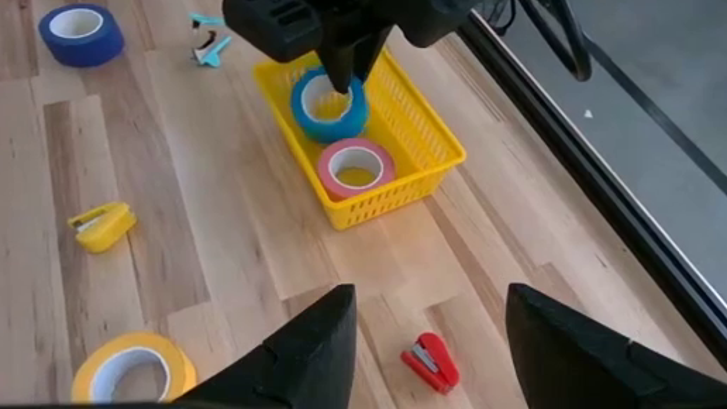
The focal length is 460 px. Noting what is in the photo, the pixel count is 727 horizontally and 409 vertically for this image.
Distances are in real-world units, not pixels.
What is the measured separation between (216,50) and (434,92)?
21.6cm

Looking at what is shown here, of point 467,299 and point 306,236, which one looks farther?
point 306,236

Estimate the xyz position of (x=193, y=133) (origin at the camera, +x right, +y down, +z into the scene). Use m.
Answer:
(-0.145, -0.060, 0.404)

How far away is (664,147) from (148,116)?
182.4 cm

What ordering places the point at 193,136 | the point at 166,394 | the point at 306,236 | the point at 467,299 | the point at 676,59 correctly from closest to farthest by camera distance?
the point at 166,394 < the point at 467,299 < the point at 306,236 < the point at 193,136 < the point at 676,59

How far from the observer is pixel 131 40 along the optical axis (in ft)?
1.532

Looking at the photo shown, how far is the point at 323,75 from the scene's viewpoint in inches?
14.53

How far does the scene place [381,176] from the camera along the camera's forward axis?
1.177ft

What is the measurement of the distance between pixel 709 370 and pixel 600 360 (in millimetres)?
335

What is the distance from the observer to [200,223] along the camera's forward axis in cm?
35.4

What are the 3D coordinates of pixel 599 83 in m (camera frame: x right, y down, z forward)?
(0.978, -0.499, 1.850)

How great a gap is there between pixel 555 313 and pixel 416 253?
0.873ft

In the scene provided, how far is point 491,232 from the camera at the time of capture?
0.364m

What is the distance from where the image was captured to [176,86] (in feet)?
1.425

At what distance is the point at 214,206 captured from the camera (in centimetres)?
36.3

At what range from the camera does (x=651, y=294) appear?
338 mm

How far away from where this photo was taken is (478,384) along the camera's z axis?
0.294 metres

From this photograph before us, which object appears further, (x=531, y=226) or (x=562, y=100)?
(x=562, y=100)

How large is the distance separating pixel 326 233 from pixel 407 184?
0.075m

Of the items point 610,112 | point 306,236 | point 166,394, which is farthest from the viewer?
point 610,112

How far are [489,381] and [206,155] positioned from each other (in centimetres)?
28.3

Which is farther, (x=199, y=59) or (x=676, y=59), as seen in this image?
(x=676, y=59)

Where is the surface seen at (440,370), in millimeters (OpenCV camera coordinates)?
(49, 106, 286)
